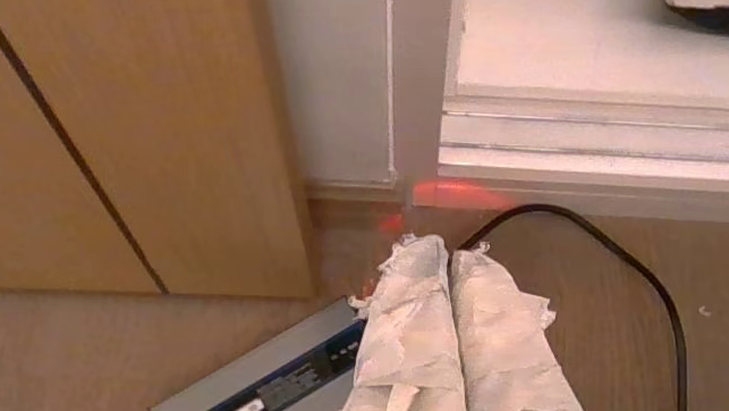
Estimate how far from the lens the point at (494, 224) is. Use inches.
32.6 inches

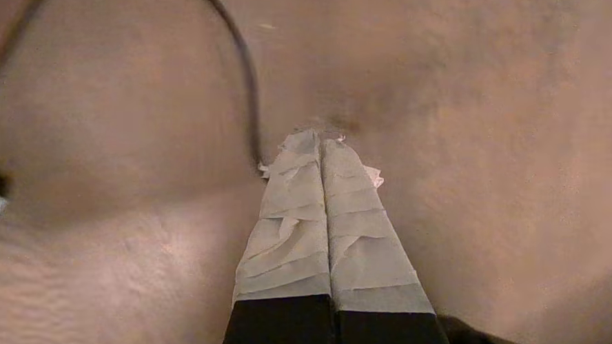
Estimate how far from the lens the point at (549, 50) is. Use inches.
33.9 inches

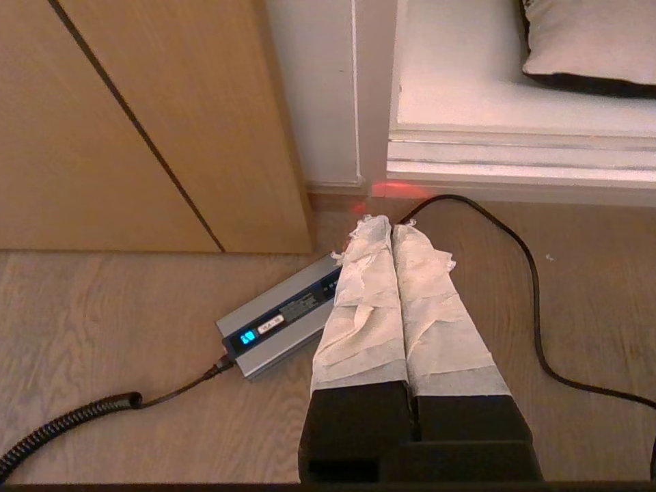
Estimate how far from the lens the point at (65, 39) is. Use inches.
15.9 inches

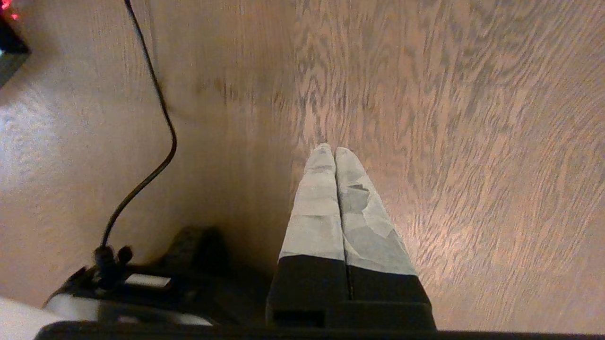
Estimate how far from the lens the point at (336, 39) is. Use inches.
19.5 inches

